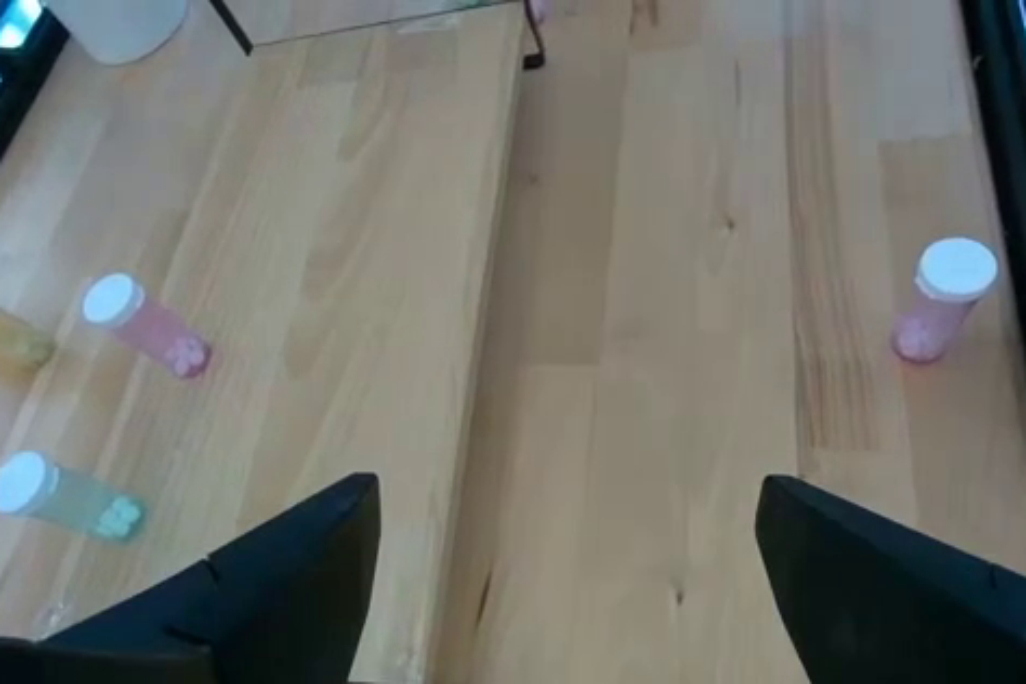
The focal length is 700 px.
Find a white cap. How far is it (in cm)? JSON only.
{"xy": [959, 269], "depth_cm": 27.1}
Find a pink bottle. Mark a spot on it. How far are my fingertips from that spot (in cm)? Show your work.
Where the fingertips would meet: at (566, 519), depth ≈ 11.0 cm
Pink bottle: at (117, 306), depth ≈ 31.9 cm
Ahead = object depth − fingertip depth = 31.9 − 11.0 = 20.9 cm
Right of the fingertips ≈ -18.6 cm
Down from the fingertips ≈ -6.1 cm
Straight-line distance = √(ahead² + right² + down²) = √(20.9² + (-18.6)² + (-6.1)²) = 28.6 cm
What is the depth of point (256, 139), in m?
0.437
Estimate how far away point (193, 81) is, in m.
0.565
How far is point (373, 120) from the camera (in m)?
0.419
